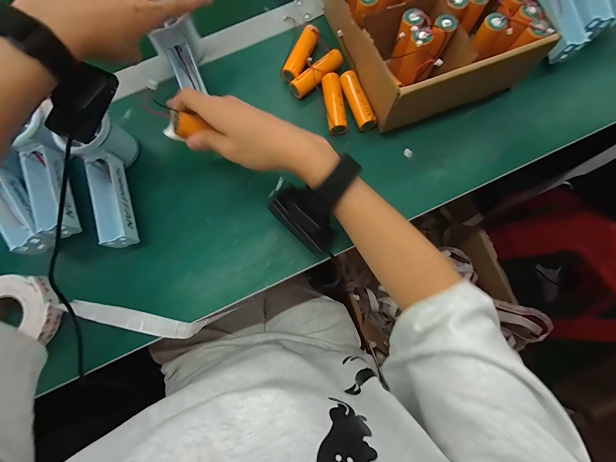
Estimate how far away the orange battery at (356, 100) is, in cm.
34.0
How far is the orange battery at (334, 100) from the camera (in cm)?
34.2
